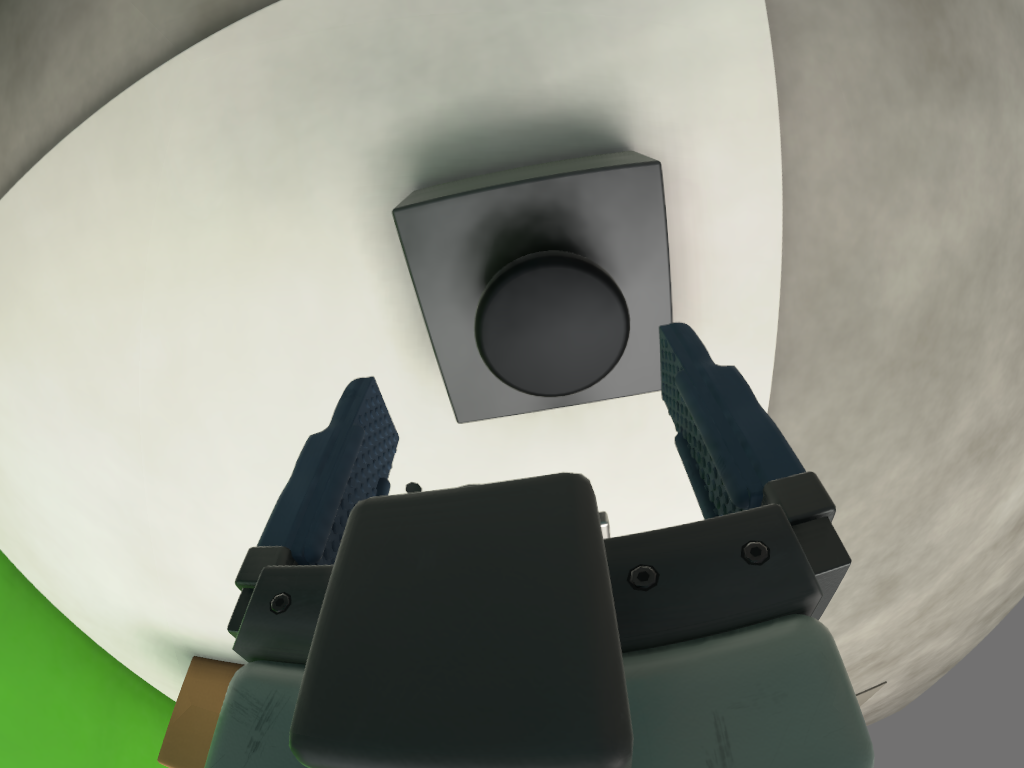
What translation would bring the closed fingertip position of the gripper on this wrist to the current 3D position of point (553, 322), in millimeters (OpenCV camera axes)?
(14, -25, 32)

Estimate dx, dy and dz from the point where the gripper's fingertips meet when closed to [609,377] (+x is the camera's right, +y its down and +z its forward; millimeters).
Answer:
(47, -4, 82)

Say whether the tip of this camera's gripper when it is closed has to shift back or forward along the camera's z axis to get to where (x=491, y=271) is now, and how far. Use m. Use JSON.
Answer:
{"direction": "forward", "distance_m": 0.051}

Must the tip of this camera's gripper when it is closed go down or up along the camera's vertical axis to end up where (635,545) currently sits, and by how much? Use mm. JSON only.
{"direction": "down", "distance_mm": 25}

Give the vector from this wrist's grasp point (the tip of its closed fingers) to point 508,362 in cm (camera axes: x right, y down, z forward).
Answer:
(-0.4, -1.0, 4.3)

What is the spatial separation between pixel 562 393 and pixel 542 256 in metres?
0.063

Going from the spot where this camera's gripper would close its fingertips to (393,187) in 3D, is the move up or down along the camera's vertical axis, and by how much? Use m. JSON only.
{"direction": "up", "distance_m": 0.106}

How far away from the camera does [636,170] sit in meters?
0.184

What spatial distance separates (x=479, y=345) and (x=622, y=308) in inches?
2.40

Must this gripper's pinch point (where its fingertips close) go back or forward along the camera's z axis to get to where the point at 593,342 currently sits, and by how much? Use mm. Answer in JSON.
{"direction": "forward", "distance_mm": 37}

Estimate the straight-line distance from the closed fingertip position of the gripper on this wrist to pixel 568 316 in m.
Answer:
0.046

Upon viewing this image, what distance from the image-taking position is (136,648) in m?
0.654

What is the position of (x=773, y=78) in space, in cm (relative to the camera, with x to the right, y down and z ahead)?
(14.3, -16.7, 19.4)

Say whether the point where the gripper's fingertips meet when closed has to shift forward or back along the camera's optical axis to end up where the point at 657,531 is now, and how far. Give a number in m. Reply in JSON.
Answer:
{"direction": "back", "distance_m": 0.088}

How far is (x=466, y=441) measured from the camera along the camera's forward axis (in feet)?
1.075

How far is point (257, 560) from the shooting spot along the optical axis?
90 mm

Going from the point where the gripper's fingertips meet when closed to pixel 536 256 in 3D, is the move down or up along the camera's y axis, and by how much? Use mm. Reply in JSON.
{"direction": "up", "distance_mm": 50}

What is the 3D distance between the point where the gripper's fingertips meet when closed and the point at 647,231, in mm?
98

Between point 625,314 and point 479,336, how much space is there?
0.199ft

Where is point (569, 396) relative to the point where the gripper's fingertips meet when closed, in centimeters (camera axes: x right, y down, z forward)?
(2.7, 0.6, 8.8)
